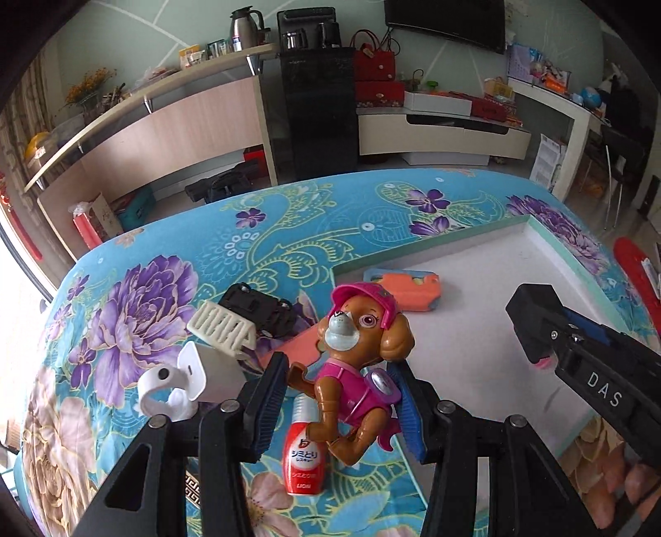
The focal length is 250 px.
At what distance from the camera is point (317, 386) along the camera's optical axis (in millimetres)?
94

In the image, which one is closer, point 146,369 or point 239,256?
point 146,369

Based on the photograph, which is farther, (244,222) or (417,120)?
(417,120)

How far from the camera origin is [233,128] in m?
1.043

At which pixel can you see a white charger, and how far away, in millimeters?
(215,371), 153 millimeters

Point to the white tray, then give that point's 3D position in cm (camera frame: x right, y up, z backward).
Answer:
(495,289), at (16.7, 0.2, -22.6)

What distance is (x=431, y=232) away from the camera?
0.288 m

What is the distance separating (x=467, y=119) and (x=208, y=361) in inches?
64.76

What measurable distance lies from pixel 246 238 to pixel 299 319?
0.139 meters

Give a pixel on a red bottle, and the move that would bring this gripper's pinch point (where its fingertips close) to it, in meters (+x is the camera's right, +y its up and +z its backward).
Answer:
(303,450), offset (-0.020, -0.068, -0.009)

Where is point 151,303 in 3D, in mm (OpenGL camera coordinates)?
(-222, -15, -249)

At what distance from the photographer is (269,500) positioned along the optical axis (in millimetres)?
129

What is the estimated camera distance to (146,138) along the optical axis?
896mm

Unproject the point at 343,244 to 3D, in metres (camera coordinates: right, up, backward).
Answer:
(0.009, 0.052, -0.281)

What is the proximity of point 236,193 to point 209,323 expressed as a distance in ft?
3.631

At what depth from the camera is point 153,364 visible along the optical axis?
19.9cm

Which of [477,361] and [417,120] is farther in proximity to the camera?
[417,120]

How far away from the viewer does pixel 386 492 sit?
130mm

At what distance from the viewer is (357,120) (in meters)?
1.017

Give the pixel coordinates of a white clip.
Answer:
(165,392)

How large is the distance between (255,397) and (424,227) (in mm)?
280
